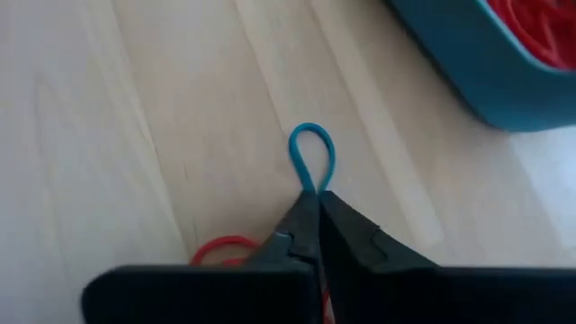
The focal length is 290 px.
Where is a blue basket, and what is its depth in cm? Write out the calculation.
Location: (517, 91)
Opposite edges: (459, 90), (508, 29)
Apparent size = √((508 − 459)² + (90 − 29)²) = 78 px
Real size ≈ 3.0 cm
Depth = focal length × real size / apparent size = 290 × 3.0 / 78 = 11.2 cm
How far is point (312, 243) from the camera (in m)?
0.07
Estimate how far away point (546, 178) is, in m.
0.13
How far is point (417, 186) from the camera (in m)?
0.12
